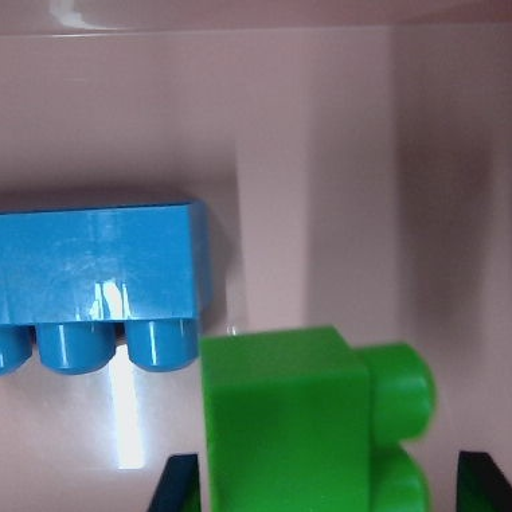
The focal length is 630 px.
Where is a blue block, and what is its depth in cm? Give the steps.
Location: (70, 274)
Endpoints: (57, 212), (67, 373)
Apparent size = sqrt((67 - 57)^2 + (373 - 212)^2) = 161 px
Real size: about 5.6 cm
Depth = focal length * real size / apparent size = 630 * 5.6 / 161 = 21.9 cm
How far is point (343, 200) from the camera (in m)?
0.23
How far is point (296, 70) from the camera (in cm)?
22.8
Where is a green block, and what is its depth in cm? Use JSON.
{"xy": [309, 413], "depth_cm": 13.3}
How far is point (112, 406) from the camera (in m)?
0.25
